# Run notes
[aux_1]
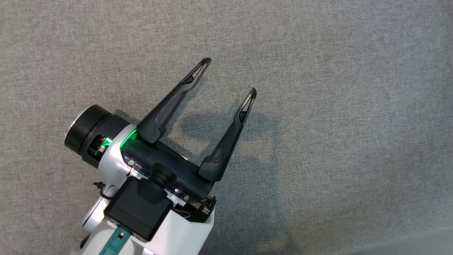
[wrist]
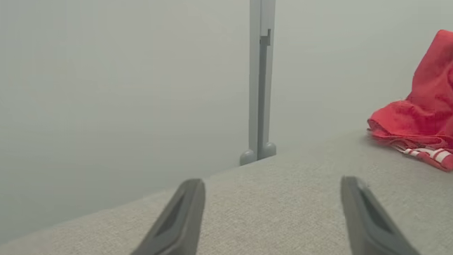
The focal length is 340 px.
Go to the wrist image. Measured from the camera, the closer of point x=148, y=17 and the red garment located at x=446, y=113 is the red garment located at x=446, y=113.
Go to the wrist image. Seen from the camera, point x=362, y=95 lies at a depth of 38 inches.
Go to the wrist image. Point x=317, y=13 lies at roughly 31 inches from the camera.
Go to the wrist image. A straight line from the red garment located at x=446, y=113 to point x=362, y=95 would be 22 inches long.
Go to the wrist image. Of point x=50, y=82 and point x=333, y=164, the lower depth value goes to point x=333, y=164.
